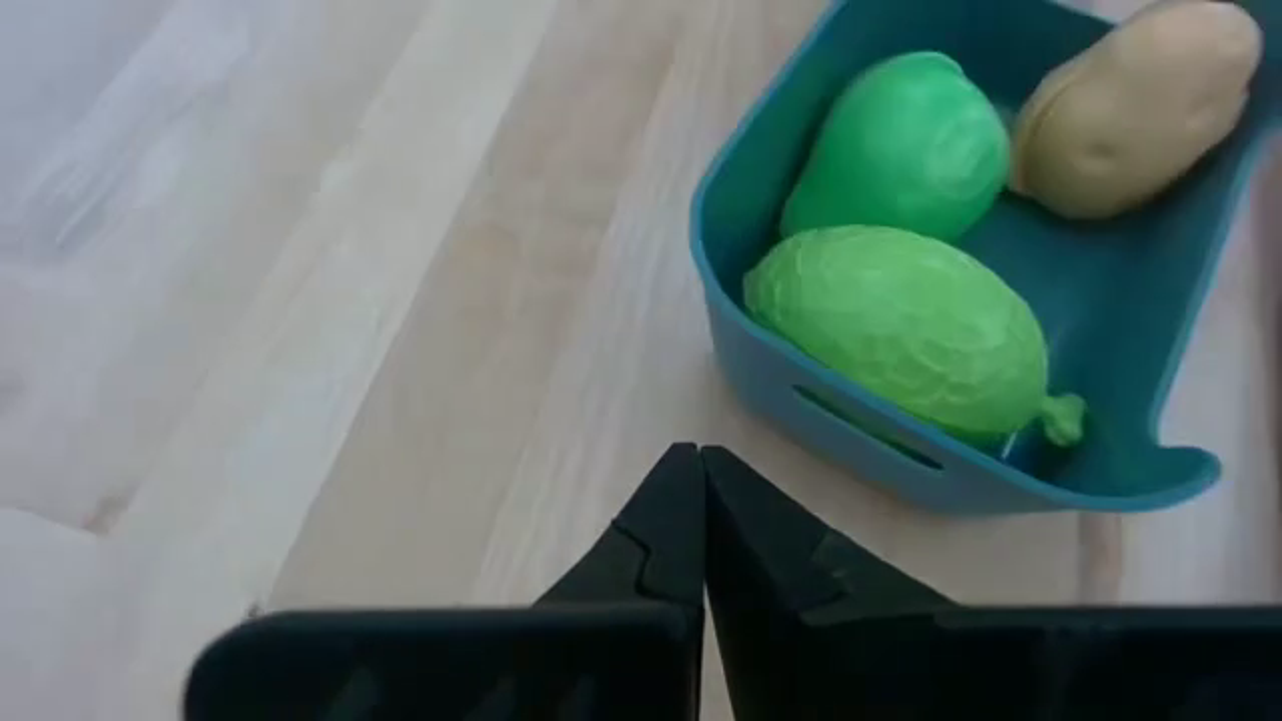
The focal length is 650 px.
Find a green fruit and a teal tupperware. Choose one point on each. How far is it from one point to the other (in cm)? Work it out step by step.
Green fruit: pixel (878, 299), depth: about 13.5 cm
Teal tupperware: pixel (1110, 277), depth: about 17.8 cm
Gap in the image plane: about 8.1 cm
Depth gap = 17.8 - 13.5 = 4.3 cm
Total distance = sqrt(gap in the image plane^2 + depth gap^2) = sqrt(8.1^2 + 4.3^2) = 9.2 cm
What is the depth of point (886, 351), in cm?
13.3
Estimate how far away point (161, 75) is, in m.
0.230
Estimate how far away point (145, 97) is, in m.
0.226
